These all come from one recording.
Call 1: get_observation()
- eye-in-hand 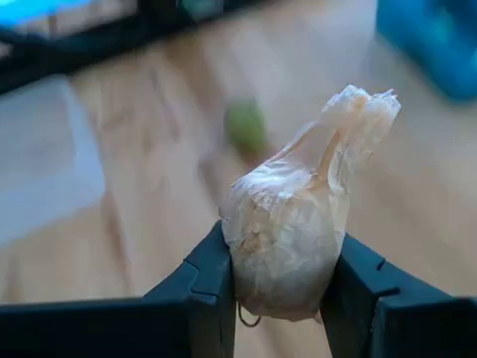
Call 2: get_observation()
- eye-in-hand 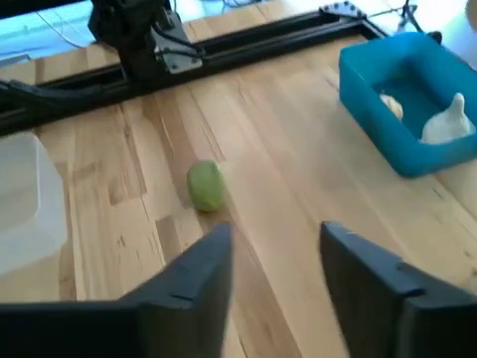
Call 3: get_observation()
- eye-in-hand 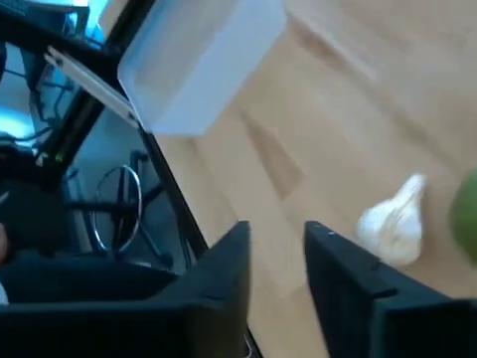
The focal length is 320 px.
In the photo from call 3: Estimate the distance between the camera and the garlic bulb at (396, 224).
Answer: I'd estimate 0.20 metres.
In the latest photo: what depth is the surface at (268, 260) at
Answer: Approximately 0.30 metres.
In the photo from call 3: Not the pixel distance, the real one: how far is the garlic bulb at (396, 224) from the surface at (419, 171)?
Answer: Estimated: 0.05 metres.
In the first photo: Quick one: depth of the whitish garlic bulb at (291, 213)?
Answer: I'd estimate 0.08 metres.
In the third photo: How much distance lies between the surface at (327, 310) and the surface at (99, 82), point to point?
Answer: 0.47 metres
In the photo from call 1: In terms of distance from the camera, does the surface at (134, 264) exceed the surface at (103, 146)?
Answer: no
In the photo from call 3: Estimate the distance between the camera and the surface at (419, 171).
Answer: Its depth is about 0.23 metres.
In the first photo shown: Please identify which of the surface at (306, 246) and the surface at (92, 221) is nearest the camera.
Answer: The surface at (306, 246) is closer.
